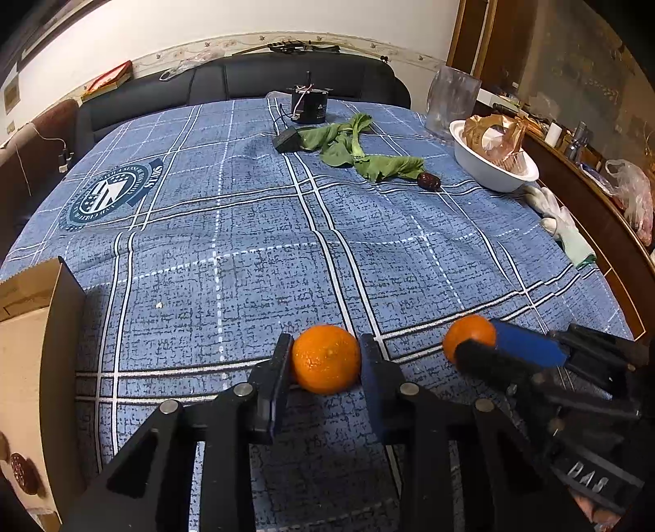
(1) Q: distance between the spot at pixel (215,328) and the spot at pixel (418,307)?
a: 2.3 in
b: 1.1 in
c: 4.8 in
Solution: c
(2) The spot at pixel (177,121) or the spot at pixel (418,307), which one's closer?
a: the spot at pixel (418,307)
b: the spot at pixel (177,121)
Solution: a
(3) Depth check: which is nearer the camera, the spot at pixel (191,110) or the spot at pixel (470,90)?
a: the spot at pixel (470,90)
b: the spot at pixel (191,110)
Solution: a
(4) How far away from the viewer does the spot at pixel (360,352) sit?
a: 4.3 in
b: 8.1 in
Solution: a
(5) Which is nearer to the camera, would you say: the spot at pixel (215,328) or the spot at pixel (198,157)?
a: the spot at pixel (198,157)
b: the spot at pixel (215,328)
Solution: b
